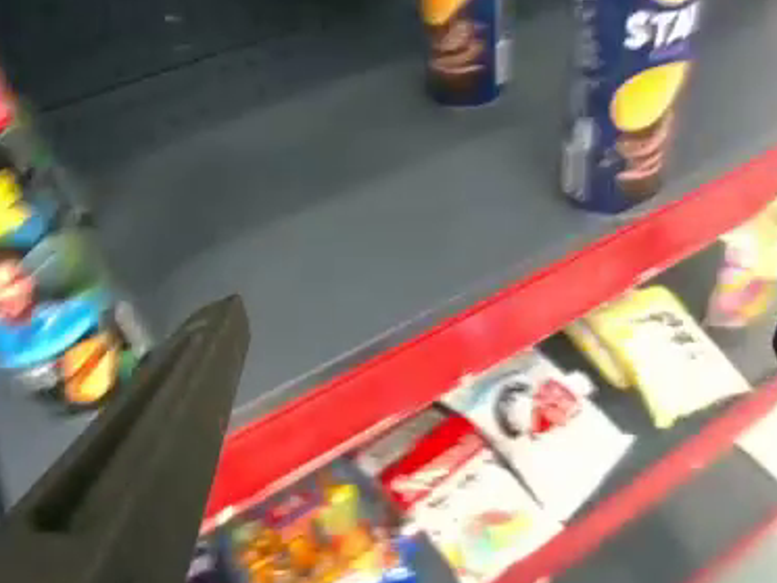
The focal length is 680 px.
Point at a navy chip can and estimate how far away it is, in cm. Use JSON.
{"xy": [636, 1], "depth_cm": 34.7}
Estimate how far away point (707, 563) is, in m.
1.182
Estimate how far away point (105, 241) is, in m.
0.454
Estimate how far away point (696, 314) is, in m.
0.945
